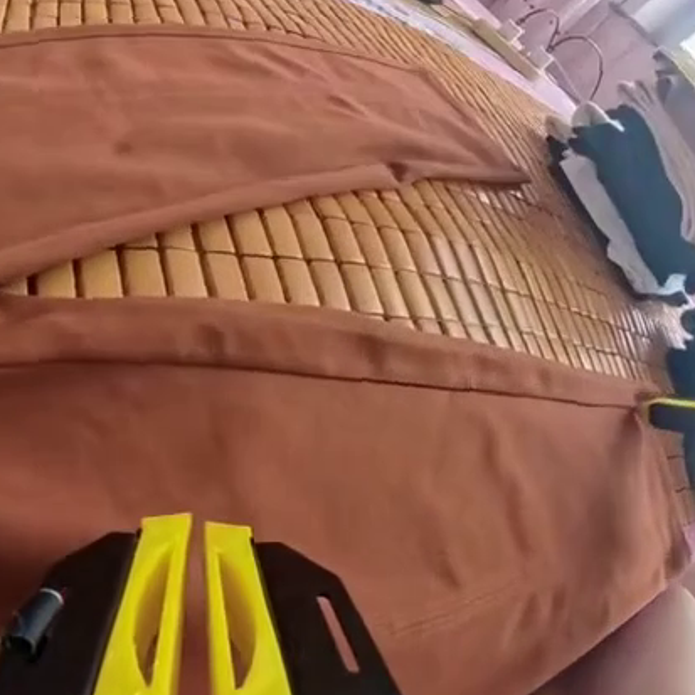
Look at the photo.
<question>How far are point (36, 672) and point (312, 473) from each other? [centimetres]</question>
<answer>21</answer>
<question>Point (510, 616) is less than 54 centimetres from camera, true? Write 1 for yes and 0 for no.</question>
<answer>1</answer>
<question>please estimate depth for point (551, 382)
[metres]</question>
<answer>0.43</answer>
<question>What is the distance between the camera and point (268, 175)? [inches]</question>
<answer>15</answer>
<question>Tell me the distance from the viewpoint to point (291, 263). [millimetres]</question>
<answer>334</answer>
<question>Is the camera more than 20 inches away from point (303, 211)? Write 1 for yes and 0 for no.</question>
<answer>0</answer>
